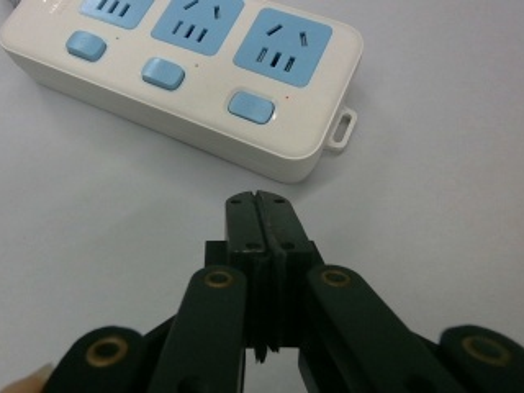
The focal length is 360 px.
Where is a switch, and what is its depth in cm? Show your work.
Pixel: (251, 105)
Edges: (232, 99), (271, 115)
Apparent size = sqrt((271 - 232)^2 + (115 - 99)^2) = 42 px
Real size: about 1.8 cm
Depth = focal length * real size / apparent size = 360 * 1.8 / 42 = 15.4 cm
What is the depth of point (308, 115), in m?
0.14
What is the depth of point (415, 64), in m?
0.18
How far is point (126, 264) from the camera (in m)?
0.16
